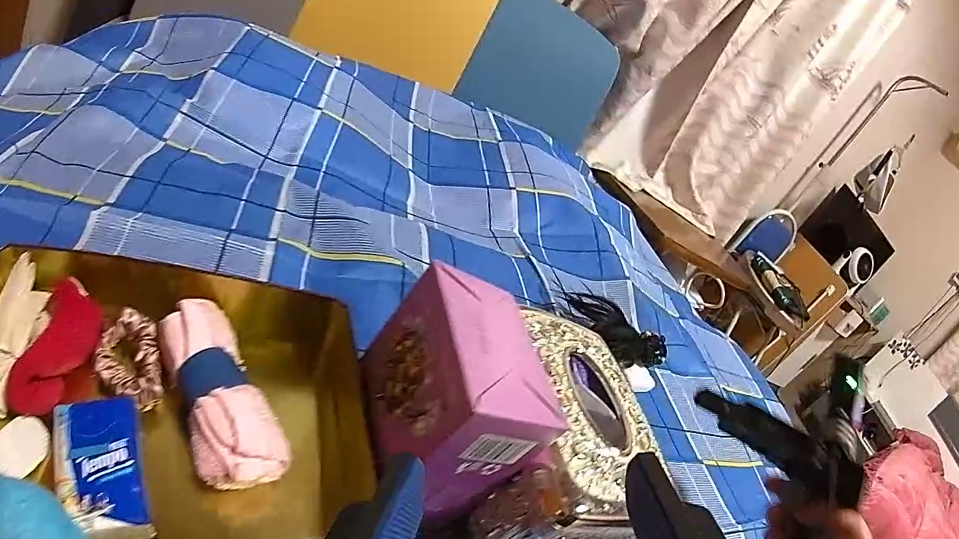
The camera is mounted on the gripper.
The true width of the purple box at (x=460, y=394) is 10.1 cm.
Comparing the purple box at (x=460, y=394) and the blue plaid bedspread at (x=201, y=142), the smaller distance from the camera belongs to the purple box.
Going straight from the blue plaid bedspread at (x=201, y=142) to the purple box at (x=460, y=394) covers 48.1 cm.
